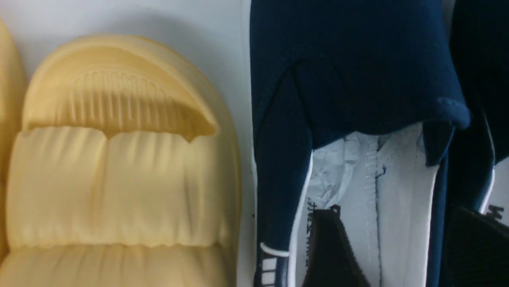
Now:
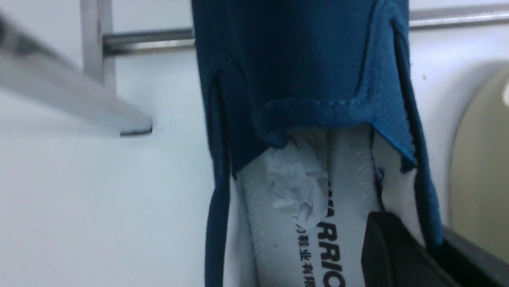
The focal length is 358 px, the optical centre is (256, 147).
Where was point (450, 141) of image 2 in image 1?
out of view
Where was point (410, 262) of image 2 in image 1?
on the gripper
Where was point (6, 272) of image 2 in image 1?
out of view
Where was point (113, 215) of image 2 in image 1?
out of view
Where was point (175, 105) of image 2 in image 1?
out of view
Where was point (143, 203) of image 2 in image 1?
out of view
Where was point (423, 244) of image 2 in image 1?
on the gripper
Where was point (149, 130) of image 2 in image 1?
out of view
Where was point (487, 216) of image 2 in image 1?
out of view
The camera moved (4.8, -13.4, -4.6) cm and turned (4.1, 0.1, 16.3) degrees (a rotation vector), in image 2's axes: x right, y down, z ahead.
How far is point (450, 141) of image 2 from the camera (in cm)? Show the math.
In image 1: out of view, so can't triangulate
Depth by eye: about 26.5 cm
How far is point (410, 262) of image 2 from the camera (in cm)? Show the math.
In image 1: it moves with the camera, so can't triangulate
Depth by eye: about 8.8 cm
